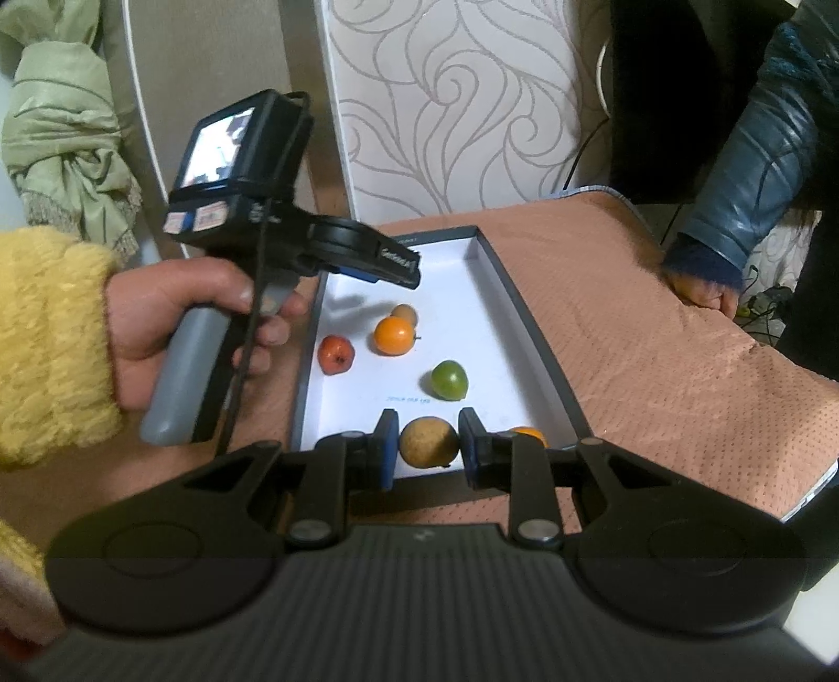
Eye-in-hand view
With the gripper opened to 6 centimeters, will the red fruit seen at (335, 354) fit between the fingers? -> Yes.
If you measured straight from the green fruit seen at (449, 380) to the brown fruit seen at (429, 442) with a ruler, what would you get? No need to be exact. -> Approx. 15 centimeters.
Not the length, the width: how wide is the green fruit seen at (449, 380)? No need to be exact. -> Approx. 3 centimeters.
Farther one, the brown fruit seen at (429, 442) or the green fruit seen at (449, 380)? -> The green fruit.
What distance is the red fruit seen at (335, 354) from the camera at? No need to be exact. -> Approx. 30 centimeters.
